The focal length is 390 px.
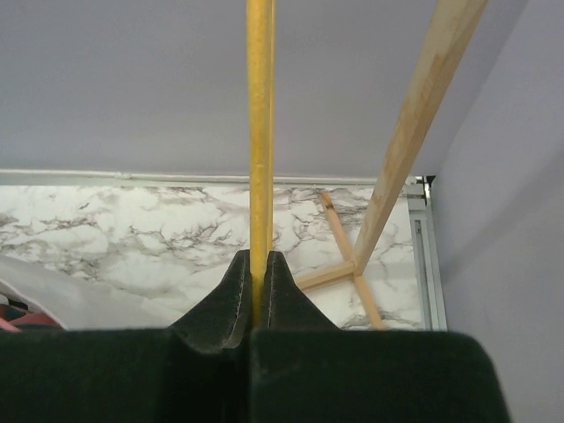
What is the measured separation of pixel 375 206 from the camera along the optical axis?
40.7 cm

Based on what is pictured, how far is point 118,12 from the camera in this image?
1.400ft

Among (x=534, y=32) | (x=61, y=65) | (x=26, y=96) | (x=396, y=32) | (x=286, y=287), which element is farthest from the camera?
(x=26, y=96)

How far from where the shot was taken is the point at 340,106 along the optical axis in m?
0.542

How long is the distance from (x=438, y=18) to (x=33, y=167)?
0.751m

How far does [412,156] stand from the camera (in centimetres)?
31.4

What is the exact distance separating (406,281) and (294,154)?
26.6 cm

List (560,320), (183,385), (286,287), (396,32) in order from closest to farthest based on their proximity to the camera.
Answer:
(183,385) < (286,287) < (560,320) < (396,32)

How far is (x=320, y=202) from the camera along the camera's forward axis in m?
0.669

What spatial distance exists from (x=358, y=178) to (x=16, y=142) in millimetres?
591

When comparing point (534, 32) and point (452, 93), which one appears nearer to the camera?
point (534, 32)

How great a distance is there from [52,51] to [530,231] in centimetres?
58.5

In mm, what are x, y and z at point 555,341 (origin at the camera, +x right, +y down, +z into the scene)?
(248, 118, 355)

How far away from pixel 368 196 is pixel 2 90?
1.891 ft

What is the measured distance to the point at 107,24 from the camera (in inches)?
17.34

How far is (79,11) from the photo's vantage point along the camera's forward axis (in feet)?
1.402

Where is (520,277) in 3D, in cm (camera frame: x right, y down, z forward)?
(25.1, 7.0, 41.2)

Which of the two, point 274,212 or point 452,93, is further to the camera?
point 274,212

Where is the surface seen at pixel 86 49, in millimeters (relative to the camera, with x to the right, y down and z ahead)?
(-240, -199, 474)

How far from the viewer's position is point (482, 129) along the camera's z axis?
494 mm

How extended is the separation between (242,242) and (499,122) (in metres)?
0.398

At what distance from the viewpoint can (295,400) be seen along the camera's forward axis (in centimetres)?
3.1

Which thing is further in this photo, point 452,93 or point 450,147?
point 450,147
